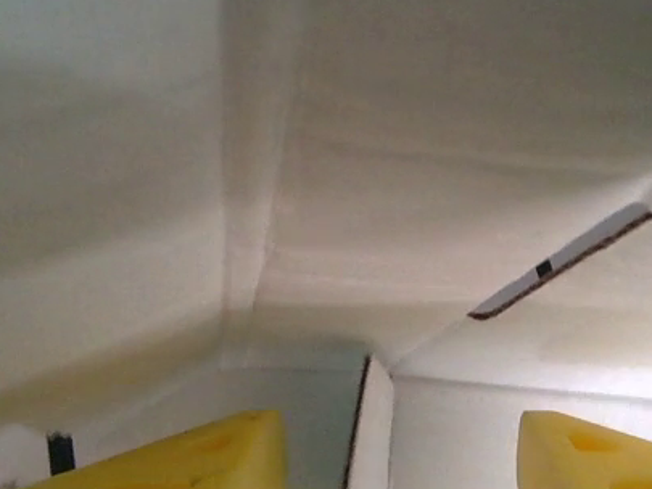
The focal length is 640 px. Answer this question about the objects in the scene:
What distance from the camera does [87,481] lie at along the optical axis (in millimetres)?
74

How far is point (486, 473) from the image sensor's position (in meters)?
0.13

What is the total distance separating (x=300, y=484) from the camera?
11.8 cm

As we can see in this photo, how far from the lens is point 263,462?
8.3 cm

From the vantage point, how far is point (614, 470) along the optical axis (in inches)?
2.74

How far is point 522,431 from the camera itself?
0.09 meters

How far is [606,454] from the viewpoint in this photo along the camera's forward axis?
74 mm

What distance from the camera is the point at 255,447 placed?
0.262ft
